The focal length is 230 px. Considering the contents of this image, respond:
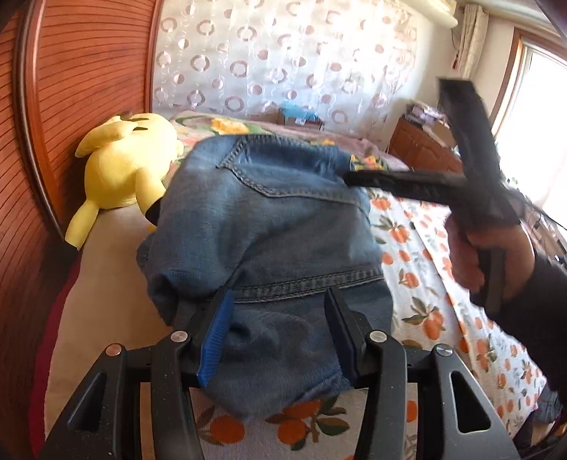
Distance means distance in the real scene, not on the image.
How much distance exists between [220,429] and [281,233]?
0.443 ft

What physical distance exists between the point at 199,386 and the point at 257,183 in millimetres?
148

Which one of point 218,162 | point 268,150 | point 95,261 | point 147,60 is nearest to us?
point 218,162

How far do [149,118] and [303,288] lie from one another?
682 mm

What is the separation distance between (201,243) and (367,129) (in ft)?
7.210

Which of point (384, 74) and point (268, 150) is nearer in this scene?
point (268, 150)

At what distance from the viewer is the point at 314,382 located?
0.327ft

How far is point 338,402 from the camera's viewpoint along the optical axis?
0.123 metres

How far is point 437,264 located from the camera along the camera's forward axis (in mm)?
261

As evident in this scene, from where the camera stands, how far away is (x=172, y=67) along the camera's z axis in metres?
1.317

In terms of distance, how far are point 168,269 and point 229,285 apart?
34mm

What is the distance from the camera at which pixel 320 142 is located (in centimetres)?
116.0

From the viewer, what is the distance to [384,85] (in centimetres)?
161.6

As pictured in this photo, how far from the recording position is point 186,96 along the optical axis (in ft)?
4.982

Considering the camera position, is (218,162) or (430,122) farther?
(430,122)

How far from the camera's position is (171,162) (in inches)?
21.92

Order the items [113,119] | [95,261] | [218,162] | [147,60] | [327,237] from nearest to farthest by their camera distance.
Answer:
[327,237]
[218,162]
[95,261]
[113,119]
[147,60]

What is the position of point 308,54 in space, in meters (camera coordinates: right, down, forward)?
(0.204, -1.390, 1.433)

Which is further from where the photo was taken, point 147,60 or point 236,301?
point 147,60

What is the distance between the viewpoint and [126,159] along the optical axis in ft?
1.235

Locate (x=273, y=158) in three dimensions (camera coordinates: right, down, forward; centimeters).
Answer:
(-1.0, -7.4, 23.2)

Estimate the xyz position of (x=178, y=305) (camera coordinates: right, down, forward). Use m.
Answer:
(-0.055, 0.040, 0.108)

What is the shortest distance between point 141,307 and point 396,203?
0.464 meters
